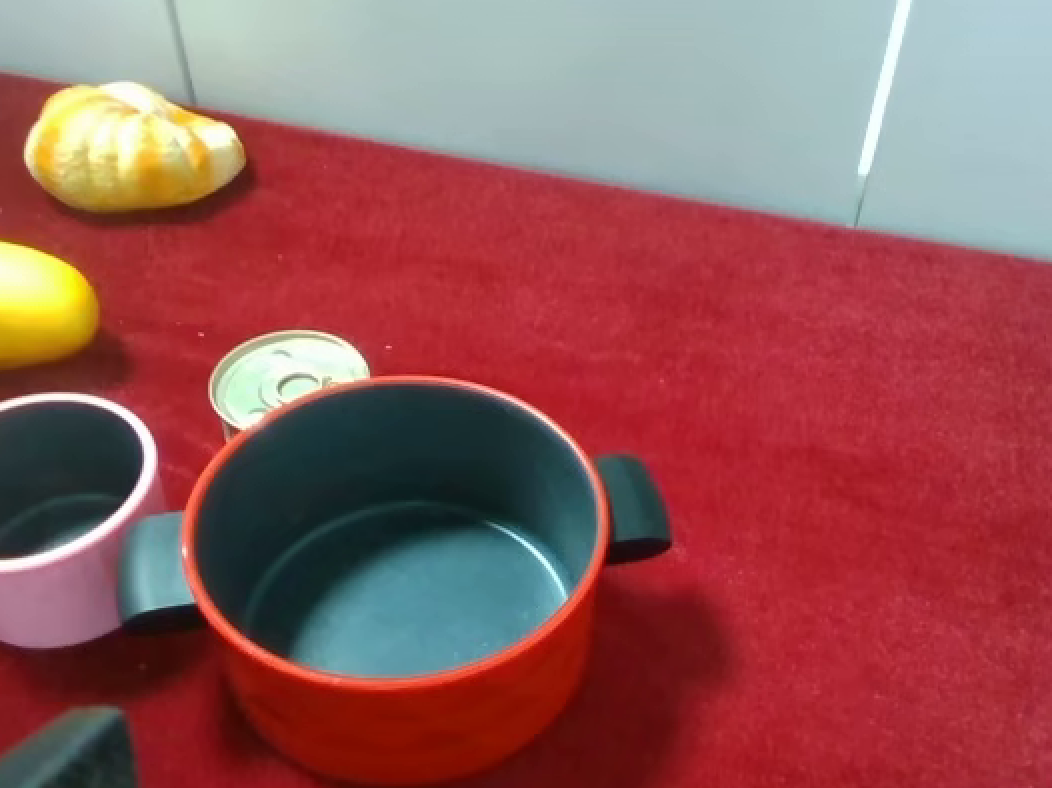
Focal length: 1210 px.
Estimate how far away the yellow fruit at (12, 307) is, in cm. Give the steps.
True span ≈ 5.3 cm
Edge pixels: (12, 245), (12, 367)
Span in the image = 367 - 245 = 122 px
Distance = focal length × true span / span in the image = 1210 × 5.3 / 122 = 52.6 cm
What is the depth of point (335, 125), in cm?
72.4
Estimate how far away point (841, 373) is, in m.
0.584
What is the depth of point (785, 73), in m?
0.632
